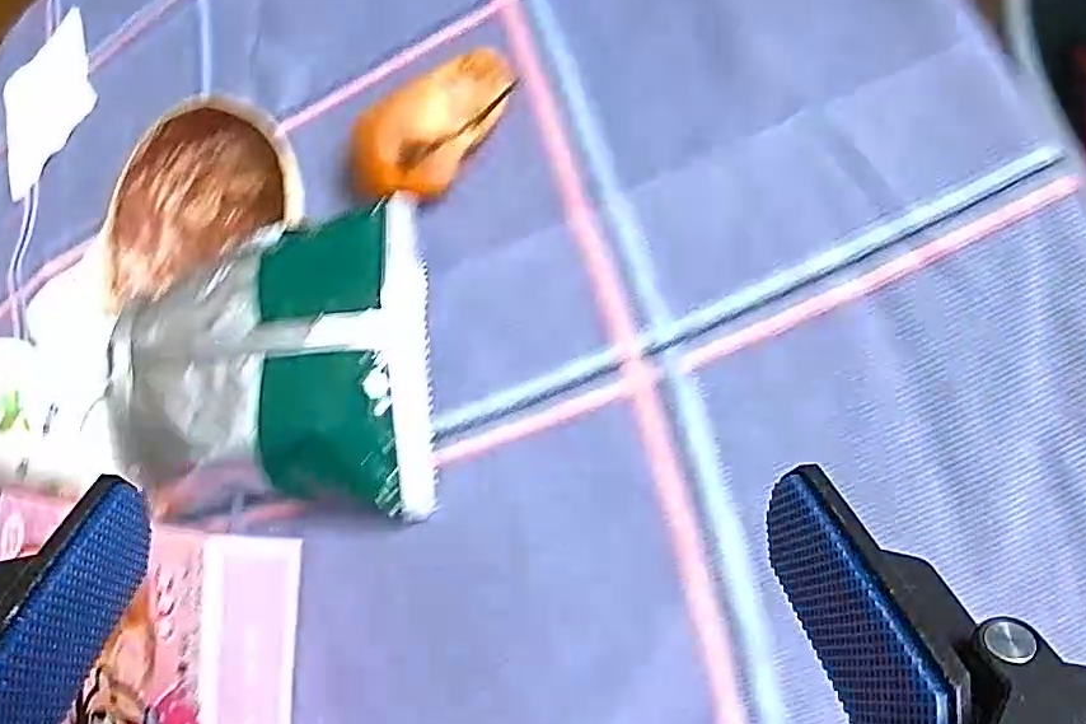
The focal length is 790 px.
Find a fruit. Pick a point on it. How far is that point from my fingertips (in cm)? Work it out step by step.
Where the fingertips would meet: at (463, 481), depth: about 12.9 cm
Fruit: at (431, 139), depth: about 27.1 cm
Ahead = object depth - fingertip depth = 27.1 - 12.9 = 14.2 cm
Right of the fingertips: about -1.0 cm
Down from the fingertips: about -8.0 cm
Straight-line distance = sqrt(ahead^2 + right^2 + down^2) = sqrt(14.2^2 + (-1.0)^2 + (-8.0)^2) = 16.3 cm
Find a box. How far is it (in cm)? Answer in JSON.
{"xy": [202, 705], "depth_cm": 21.3}
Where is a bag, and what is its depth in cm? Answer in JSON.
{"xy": [317, 374], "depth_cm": 24.6}
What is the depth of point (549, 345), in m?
0.25
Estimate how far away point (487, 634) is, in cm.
22.4
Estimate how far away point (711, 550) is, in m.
0.20
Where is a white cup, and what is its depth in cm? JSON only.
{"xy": [18, 419], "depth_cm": 28.5}
